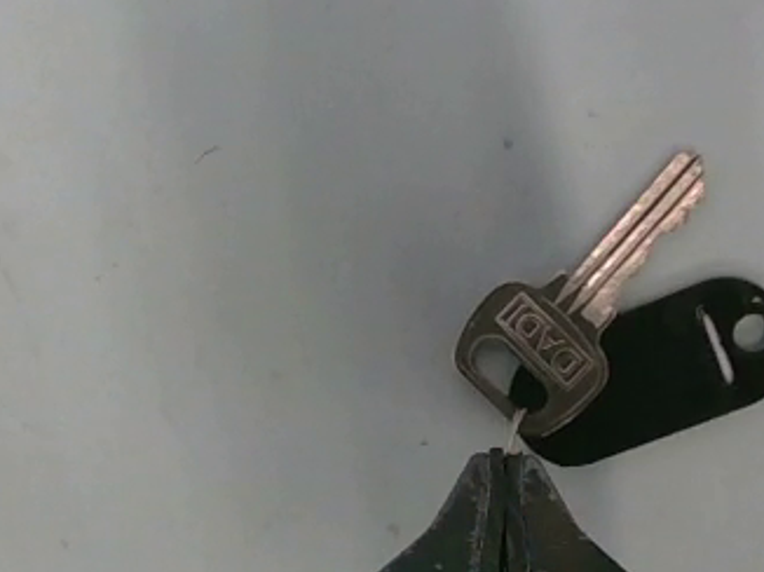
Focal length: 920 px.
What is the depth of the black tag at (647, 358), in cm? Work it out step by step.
Actual size ≈ 2.2 cm
Endpoints: (629, 309), (675, 432)
Size in the image = √((675 - 629)² + (432 - 309)²) = 131 px
Distance = focal length · actual size / size in the image = 920 · 2.2 / 131 = 15.5 cm
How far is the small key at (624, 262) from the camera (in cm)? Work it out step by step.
Actual size ≈ 5.1 cm
Endpoints: (488, 399), (704, 184)
Size in the image = √((704 - 488)² + (399 - 184)²) = 305 px
Distance = focal length · actual size / size in the image = 920 · 5.1 / 305 = 15.4 cm
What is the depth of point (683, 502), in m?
0.161
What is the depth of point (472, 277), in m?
0.157
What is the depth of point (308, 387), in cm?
16.5
